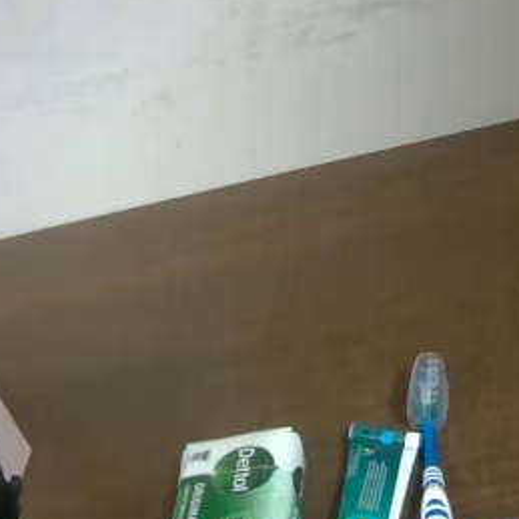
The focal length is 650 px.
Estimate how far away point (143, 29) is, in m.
0.559
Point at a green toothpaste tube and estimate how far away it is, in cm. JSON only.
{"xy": [381, 447], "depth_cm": 30.1}
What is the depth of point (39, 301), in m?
0.509
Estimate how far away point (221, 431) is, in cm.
34.6
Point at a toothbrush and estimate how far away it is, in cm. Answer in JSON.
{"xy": [429, 385], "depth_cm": 31.2}
